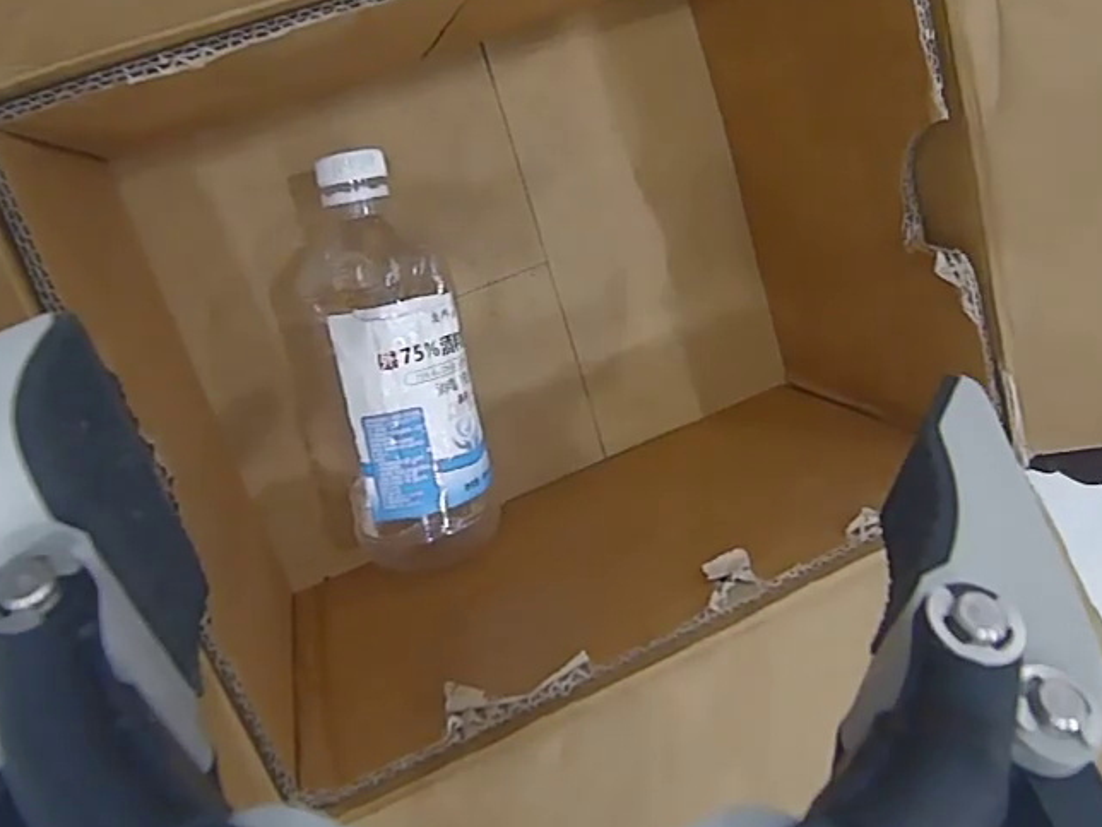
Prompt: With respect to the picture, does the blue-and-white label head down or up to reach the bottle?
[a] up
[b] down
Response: [b] down

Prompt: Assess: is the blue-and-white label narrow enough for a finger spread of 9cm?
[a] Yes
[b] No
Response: [a] Yes

